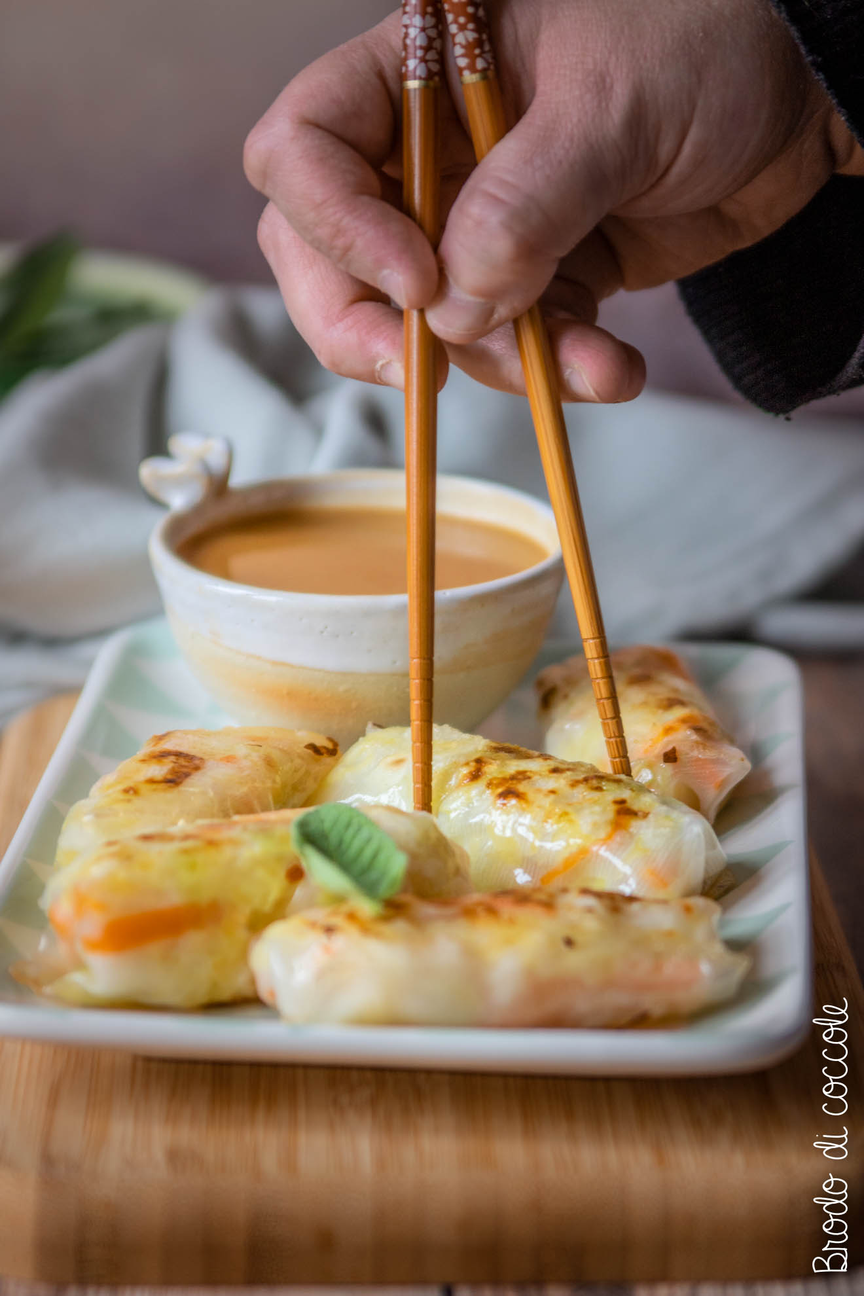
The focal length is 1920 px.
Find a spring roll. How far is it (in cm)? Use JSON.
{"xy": [499, 962], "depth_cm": 38.2}
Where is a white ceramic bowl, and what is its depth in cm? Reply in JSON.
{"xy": [340, 633], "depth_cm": 50.5}
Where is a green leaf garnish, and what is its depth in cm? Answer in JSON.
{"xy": [349, 853], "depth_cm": 39.5}
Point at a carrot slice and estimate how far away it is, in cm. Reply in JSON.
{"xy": [150, 927], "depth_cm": 38.4}
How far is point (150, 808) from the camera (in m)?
0.434
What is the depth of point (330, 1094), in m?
0.392
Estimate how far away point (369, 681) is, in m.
0.513
